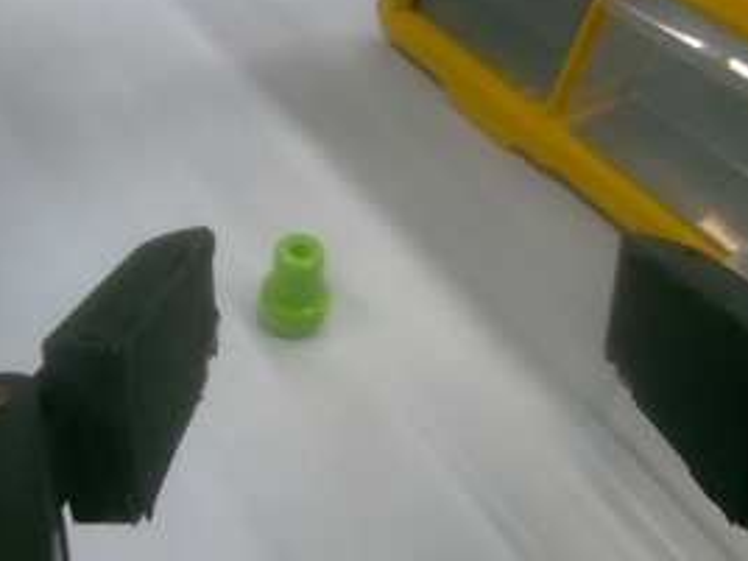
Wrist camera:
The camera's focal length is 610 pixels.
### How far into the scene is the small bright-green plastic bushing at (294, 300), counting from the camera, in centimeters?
approx. 21.7 centimeters

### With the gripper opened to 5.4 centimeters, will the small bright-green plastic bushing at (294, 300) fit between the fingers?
yes

